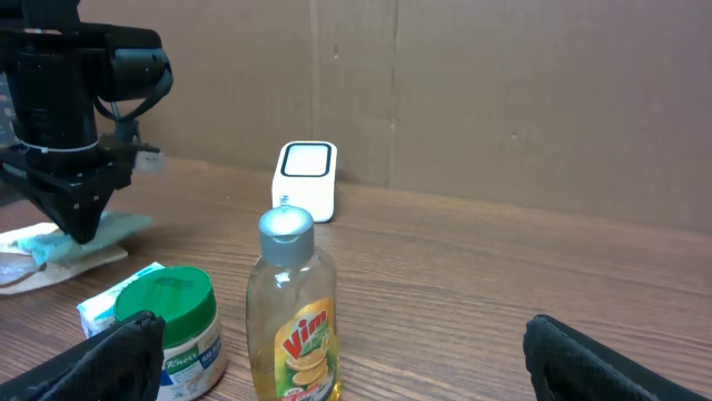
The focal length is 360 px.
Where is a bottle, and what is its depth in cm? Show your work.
Pixel: (293, 339)
Edge pixels: (247, 305), (335, 302)
Size in pixels = √((335 − 247)² + (305 − 302)²) = 88 px
Real size ≈ 5.3 cm
Distance = focal length × real size / size in pixels = 360 × 5.3 / 88 = 21.7 cm
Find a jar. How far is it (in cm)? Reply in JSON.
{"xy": [171, 293], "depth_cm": 26.2}
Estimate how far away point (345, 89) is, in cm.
61.2
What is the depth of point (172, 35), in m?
0.694
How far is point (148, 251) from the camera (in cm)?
46.1
